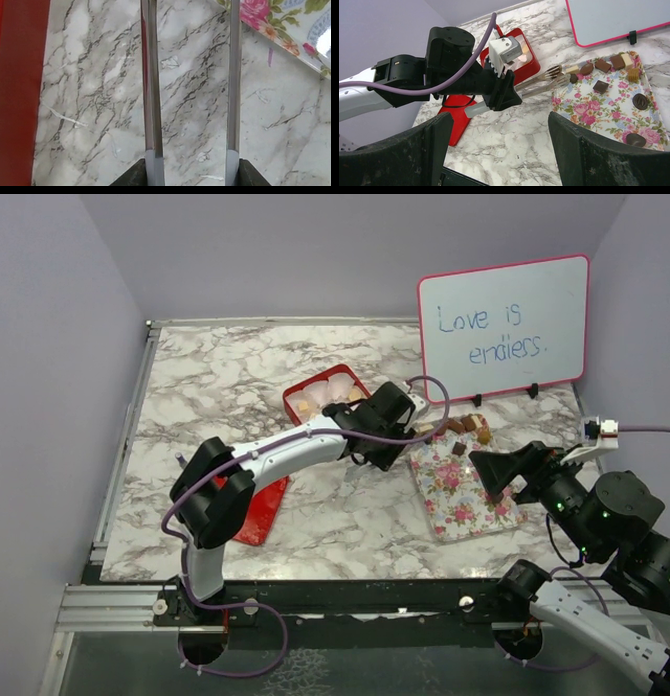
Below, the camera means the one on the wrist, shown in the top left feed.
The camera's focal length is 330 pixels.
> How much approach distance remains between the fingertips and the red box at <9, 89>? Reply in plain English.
The forward distance from the fingertips along the gripper's pointing direction to the red box at <9, 89> is 4.8 cm.
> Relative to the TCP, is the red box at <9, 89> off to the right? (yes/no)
No
